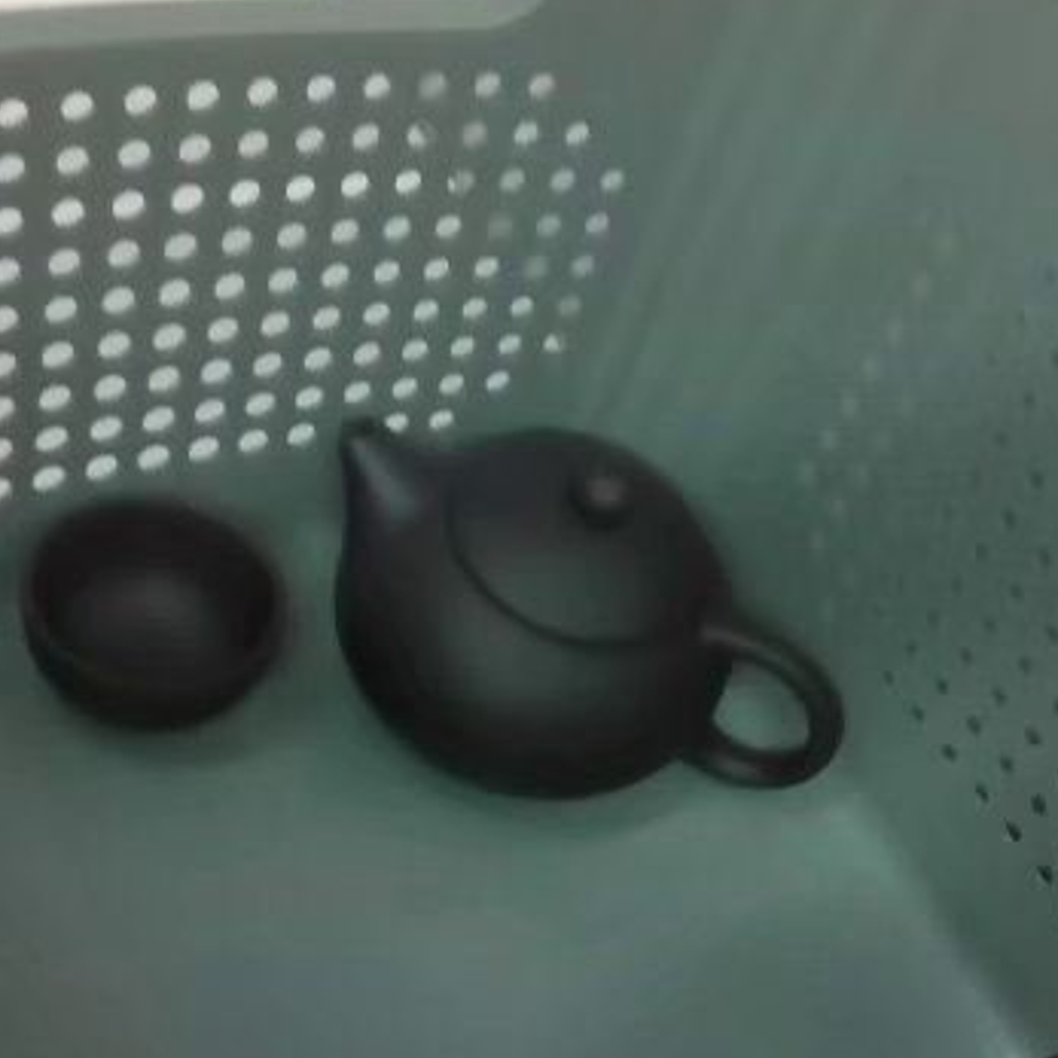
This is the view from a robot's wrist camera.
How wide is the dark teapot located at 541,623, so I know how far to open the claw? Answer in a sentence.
It's about 8.2 centimeters across.
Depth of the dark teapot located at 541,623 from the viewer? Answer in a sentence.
It's about 34.8 centimeters away.
